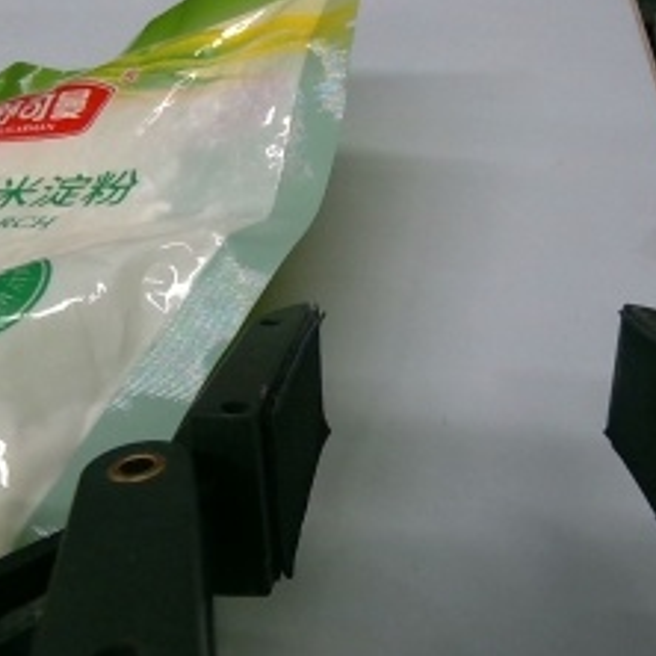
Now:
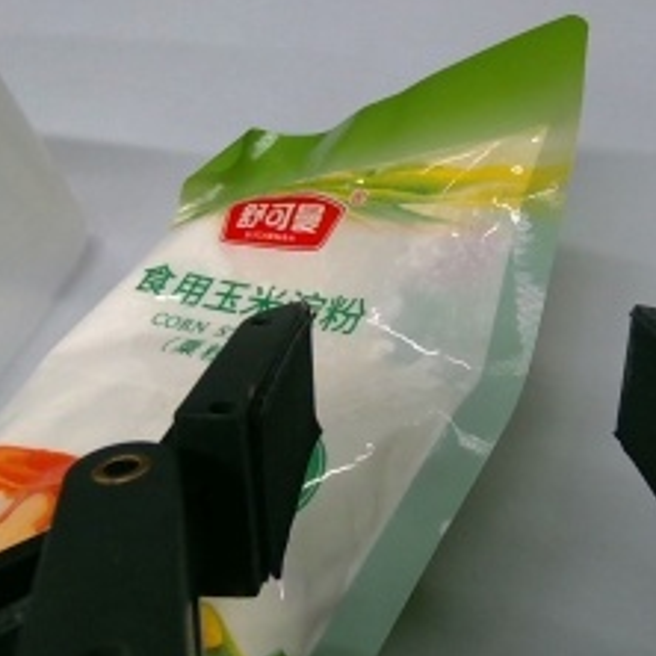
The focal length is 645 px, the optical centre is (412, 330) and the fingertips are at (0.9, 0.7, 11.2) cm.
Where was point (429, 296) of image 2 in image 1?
[210, 150]
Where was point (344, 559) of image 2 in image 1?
[82, 397]
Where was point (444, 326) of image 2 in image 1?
[228, 174]
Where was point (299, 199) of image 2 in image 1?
[61, 88]
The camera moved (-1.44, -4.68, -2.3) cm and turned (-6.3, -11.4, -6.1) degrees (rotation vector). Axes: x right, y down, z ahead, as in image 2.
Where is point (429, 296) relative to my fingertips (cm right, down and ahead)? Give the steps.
Match in image 1: (210, 150)
Lens distortion: small
With the camera's turn undone = (210, 150) rotated by (6.3, 11.4, 6.1) degrees = (363, 65)
Parallax in y = 65 - 296 = -231 px
Pixels from centre = 65 - 330 = -265 px
Depth = (focal length × move down - pixels from centre × move ahead) / parallax = (645 × (-4.68) - (-265) × (-2.3)) / (-231) = (-3018.6 - 609.5) / (-231) = -3628.1 / (-231) = 15.7 cm
Right of the camera = (x - centre x) × depth / focal length = (429 - 412) × 15.7 / 645 = 0.4 cm
Down from the camera = (y - centre y) × depth / focal length = (296 - 330) × 15.7 / 645 = -0.8 cm
From the fingertips = (right, down, depth) - fingertips = (0.4, -0.8, 15.7) - (0.9, 0.7, 11.2) = (-0.5, -1.5, 4.5) cm
If I closed now, would that point be between the fingertips? no
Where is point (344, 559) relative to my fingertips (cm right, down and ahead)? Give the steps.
Match in image 1: (82, 397)
Lens distortion: small
With the camera's turn undone = (82, 397) rotated by (6.3, 11.4, 6.1) degrees = (230, 297)
Parallax in y = 297 - 559 = -262 px
Pixels from centre = 297 - 330 = -33 px
Depth = (focal length × move down - pixels from centre × move ahead) / parallax = (645 × (-4.68) - (-33) × (-2.3)) / (-262) = (-3018.6 - 75.9) / (-262) = -3094.5 / (-262) = 11.8 cm
Right of the camera = (x - centre x) × depth / focal length = (344 - 412) × 11.8 / 645 = -1.2 cm
Down from the camera = (y - centre y) × depth / focal length = (559 - 330) × 11.8 / 645 = 4.2 cm
From the fingertips = (right, down, depth) - fingertips = (-1.2, 4.2, 11.8) - (0.9, 0.7, 11.2) = (-2.1, 3.5, 0.6) cm
If I closed now, would that point be between the fingertips? no
